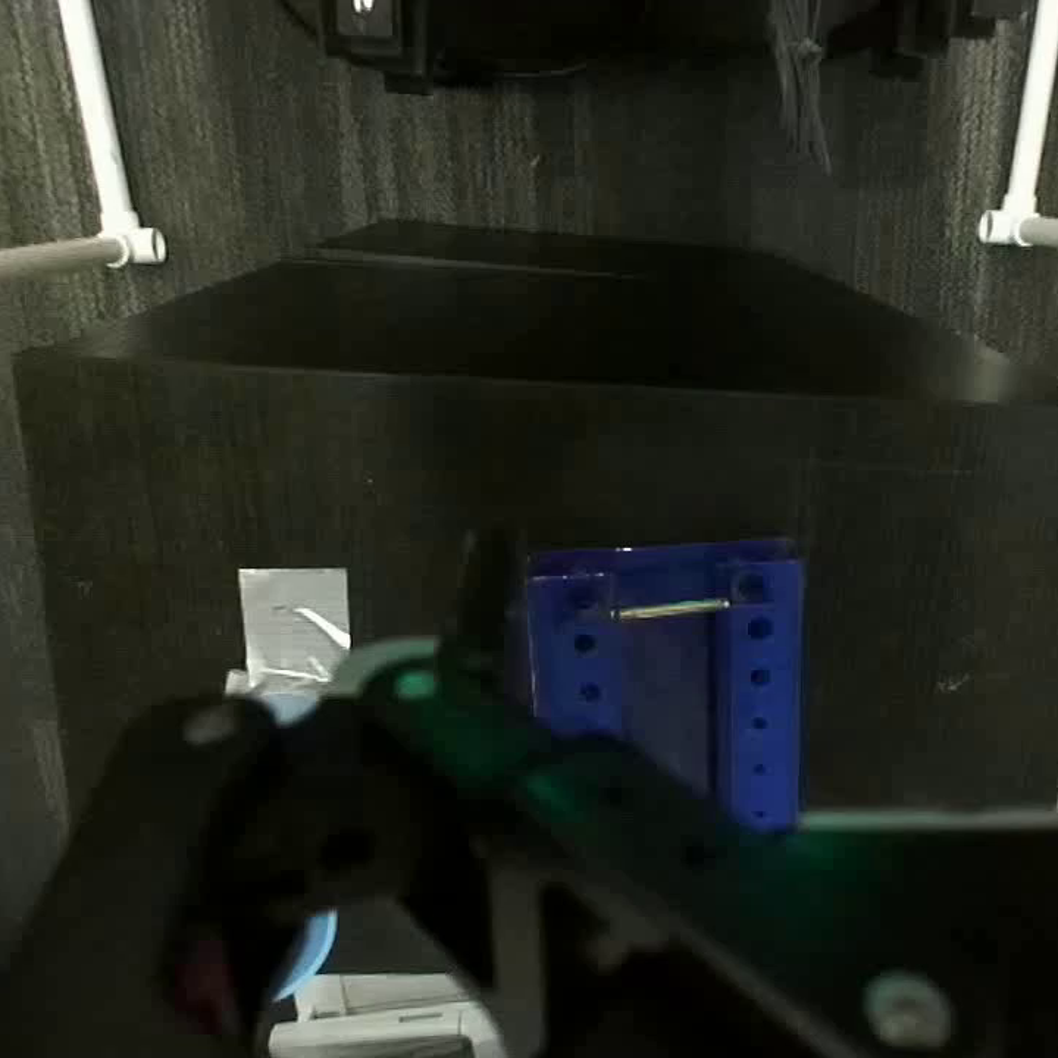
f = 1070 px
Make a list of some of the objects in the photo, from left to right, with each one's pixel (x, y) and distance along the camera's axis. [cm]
1. blue plastic block: [688, 656]; 49.3 cm
2. white plastic object: [1001, 227]; 134.3 cm

